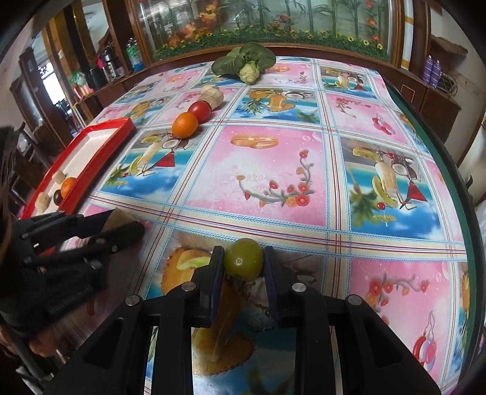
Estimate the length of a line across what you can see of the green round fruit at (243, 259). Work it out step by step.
Real span ≈ 2.6 cm
Opposite edges: (241, 279), (247, 238)
Apparent span = sqrt((247 - 241)^2 + (279 - 238)^2) = 41 px
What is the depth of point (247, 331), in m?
0.097
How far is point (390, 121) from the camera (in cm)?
20.9
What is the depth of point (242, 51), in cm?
29.4
